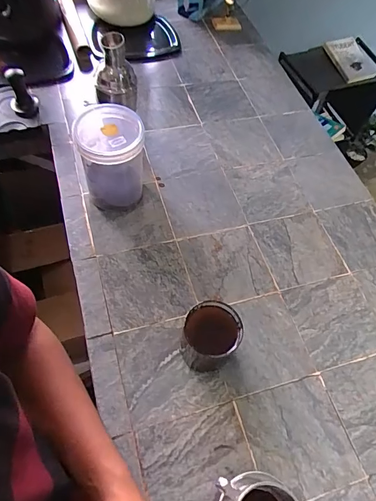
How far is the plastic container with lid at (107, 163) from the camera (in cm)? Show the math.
Edge pixels: (107, 104), (107, 209)
Actual size ≈ 19.5 cm
Apparent size = 209 - 104 = 105 px
Focal length ≈ 380 px
Depth = focal length · actual size / apparent size = 380 · 19.5 / 105 = 70.6 cm
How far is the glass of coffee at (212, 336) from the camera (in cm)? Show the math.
Edge pixels: (211, 299), (211, 371)
Actual size ≈ 10.8 cm
Apparent size = 371 - 299 = 72 px
Depth = focal length · actual size / apparent size = 380 · 10.8 / 72 = 57.0 cm
